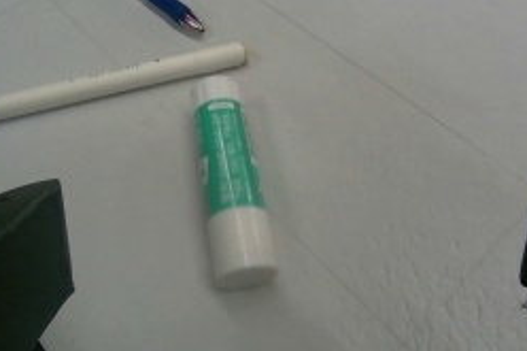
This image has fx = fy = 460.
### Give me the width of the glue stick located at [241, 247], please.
Something like 22 mm.

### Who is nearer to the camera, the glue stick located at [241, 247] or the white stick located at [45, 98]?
That would be the glue stick.

